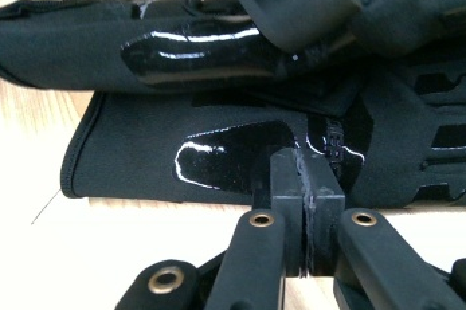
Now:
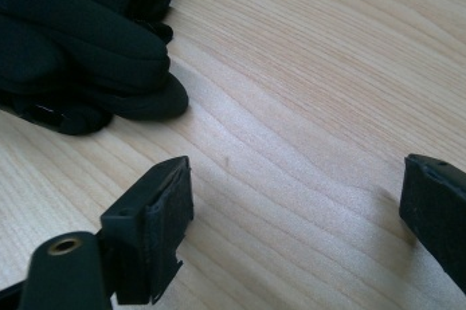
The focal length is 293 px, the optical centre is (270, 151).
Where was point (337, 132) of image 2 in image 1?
out of view
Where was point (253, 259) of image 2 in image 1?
out of view
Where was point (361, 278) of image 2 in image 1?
out of view
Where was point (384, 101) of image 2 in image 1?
out of view
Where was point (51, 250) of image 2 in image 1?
on the gripper
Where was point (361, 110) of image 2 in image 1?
out of view
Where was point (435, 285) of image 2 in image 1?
out of view
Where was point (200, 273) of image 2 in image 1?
out of view
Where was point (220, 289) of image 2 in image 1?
out of view
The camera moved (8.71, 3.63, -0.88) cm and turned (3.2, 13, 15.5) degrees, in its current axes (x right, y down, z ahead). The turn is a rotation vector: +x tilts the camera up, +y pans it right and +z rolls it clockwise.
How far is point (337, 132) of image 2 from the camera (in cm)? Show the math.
Match in image 1: out of view, so can't triangulate
Depth by eye ≈ 12.3 cm
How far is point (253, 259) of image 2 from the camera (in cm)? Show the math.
Match in image 1: out of view, so can't triangulate
Depth by eye ≈ 9.8 cm
